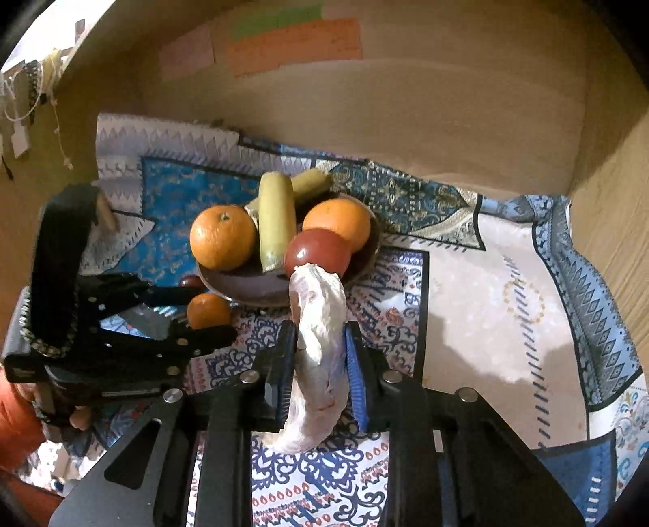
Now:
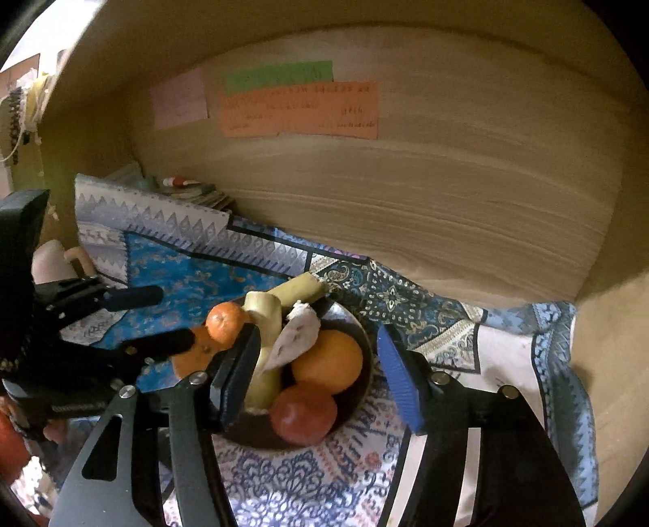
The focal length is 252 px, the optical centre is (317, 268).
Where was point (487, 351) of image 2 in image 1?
[490, 236]
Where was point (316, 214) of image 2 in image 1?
[317, 127]
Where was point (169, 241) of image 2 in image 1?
[185, 159]
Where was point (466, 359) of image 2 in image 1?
[470, 240]
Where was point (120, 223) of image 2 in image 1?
[139, 149]
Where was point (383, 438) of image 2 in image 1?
[401, 295]
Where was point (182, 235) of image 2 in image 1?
[197, 151]
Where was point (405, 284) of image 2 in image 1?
[401, 176]
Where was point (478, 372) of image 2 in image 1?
[483, 249]
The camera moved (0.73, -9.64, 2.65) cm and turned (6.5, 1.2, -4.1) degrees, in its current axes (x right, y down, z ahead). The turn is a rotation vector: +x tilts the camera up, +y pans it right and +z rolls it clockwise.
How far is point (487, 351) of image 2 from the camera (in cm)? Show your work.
Same point in image 1: (490, 236)
Lens distortion: too large to triangulate
Depth ~ 24.3 cm
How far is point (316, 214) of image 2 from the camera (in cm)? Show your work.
Same point in image 1: (317, 127)
Lens distortion: too large to triangulate
Depth ~ 31.4 cm
